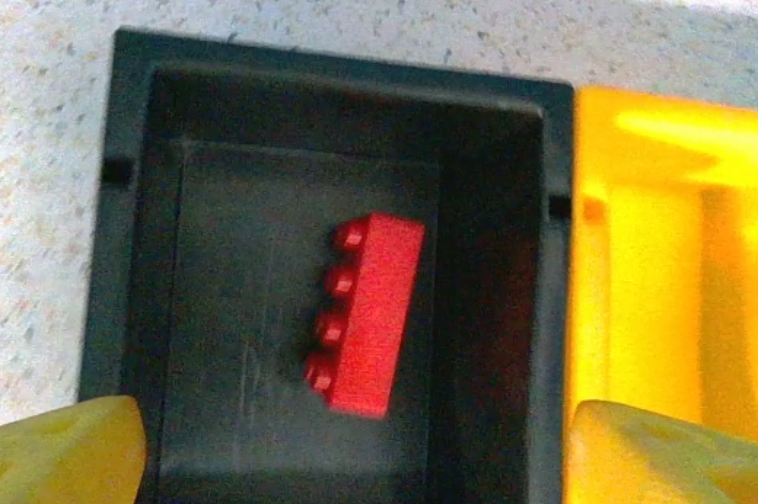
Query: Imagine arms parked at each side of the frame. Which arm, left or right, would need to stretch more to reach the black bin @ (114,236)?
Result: right
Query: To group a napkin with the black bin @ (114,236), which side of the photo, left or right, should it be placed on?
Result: left
